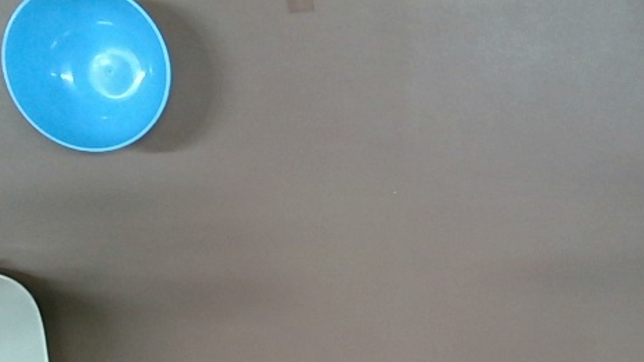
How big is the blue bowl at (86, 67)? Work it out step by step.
True size ≈ 13.5 cm
Opposite edges: (29, 122), (143, 8)
Size in the image = √((143 − 29)² + (122 − 8)²) = 161 px
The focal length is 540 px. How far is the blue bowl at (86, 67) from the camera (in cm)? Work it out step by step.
Depth = focal length × true size / size in the image = 540 × 13.5 / 161 = 45.3 cm
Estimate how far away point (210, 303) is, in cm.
54.9
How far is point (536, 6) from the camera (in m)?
0.49
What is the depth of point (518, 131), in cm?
51.9
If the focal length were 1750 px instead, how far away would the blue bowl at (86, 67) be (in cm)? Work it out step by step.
Depth = focal length × true size / size in the image = 1750 × 13.5 / 161 = 146.7 cm
